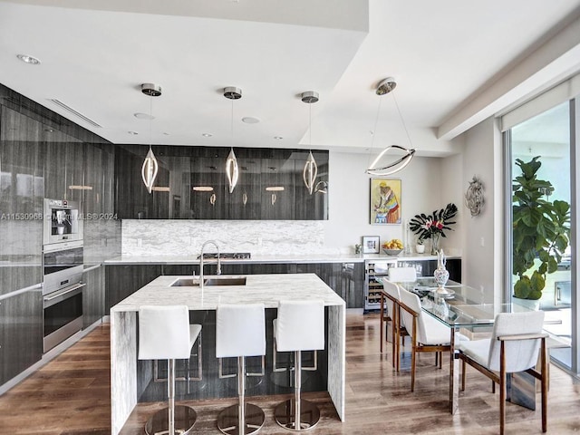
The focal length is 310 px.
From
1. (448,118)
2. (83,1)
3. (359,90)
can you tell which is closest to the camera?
(83,1)

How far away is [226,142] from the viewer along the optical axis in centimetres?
463

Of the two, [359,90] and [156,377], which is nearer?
[156,377]

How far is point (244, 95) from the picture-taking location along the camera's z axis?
2.80 metres

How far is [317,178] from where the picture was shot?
16.7 ft

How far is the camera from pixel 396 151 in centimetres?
510

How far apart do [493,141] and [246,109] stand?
345 centimetres

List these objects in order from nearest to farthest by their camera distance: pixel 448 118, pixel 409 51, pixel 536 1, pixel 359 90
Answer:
pixel 536 1, pixel 409 51, pixel 359 90, pixel 448 118

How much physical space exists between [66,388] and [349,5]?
3.71m

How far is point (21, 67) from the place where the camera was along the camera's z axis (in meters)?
2.30

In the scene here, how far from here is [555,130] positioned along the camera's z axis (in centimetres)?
343

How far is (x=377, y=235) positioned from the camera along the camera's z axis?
557 centimetres

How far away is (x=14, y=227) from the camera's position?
279cm

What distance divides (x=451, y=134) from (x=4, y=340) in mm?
5738

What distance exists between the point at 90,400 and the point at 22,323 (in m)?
1.01

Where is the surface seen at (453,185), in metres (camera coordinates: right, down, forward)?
(2.80, -0.55, 5.35)

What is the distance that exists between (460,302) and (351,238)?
2.69 meters

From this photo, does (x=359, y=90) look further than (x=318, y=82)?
Yes

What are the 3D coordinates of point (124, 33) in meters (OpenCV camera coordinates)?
(-1.00, -1.11, 1.88)

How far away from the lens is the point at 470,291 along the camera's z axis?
10.8 feet

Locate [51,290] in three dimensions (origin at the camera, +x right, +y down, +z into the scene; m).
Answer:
(-2.52, 0.77, 3.29)

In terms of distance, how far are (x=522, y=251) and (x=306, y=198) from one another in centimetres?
297

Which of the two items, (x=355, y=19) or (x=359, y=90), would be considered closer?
(x=355, y=19)
